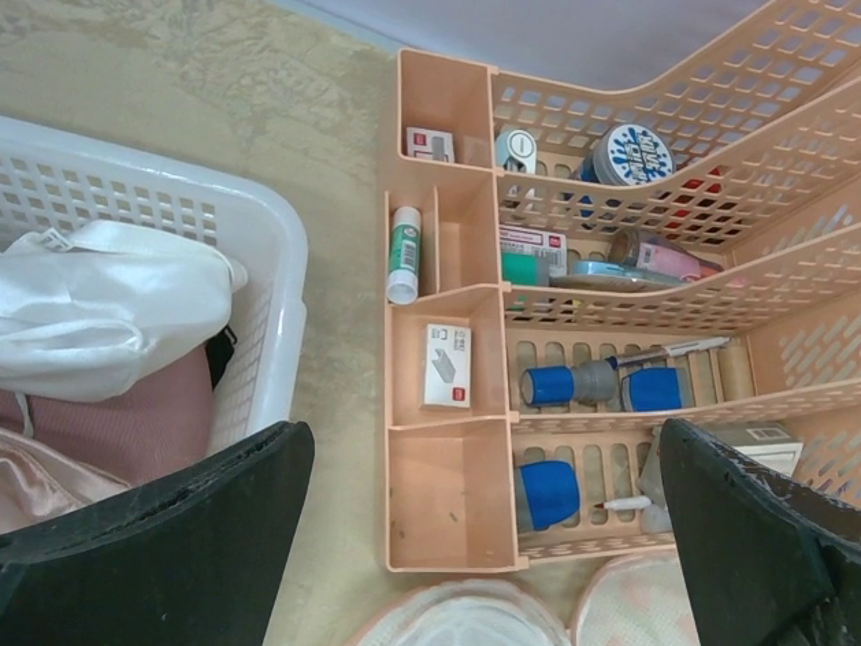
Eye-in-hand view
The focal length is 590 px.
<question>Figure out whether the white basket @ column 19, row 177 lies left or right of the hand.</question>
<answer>Left</answer>
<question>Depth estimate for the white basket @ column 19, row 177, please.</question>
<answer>About 288 millimeters</answer>
